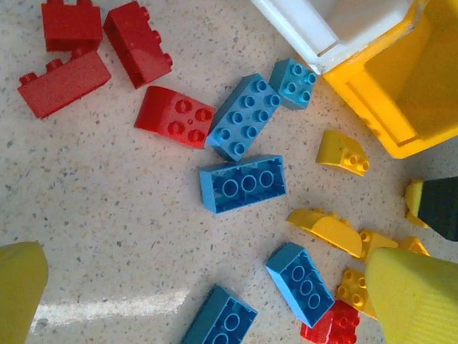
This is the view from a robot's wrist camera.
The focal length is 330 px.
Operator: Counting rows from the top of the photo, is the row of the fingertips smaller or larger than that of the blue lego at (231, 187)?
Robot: larger
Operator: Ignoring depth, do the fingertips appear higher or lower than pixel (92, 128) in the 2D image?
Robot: lower
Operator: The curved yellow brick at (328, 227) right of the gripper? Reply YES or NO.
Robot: YES
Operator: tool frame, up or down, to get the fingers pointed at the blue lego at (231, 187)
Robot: down
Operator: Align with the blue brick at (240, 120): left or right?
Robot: right
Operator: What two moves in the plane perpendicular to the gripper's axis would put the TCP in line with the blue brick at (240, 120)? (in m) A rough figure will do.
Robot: right 0.02 m, down 0.02 m
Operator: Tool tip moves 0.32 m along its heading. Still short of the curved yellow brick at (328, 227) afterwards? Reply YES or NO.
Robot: NO
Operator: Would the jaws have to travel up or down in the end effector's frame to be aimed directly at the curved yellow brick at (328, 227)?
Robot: down
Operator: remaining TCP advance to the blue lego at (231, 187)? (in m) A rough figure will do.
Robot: 0.13 m
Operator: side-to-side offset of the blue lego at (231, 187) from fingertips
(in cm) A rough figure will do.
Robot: right 2 cm
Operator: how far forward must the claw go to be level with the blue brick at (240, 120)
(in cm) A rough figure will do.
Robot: 15 cm
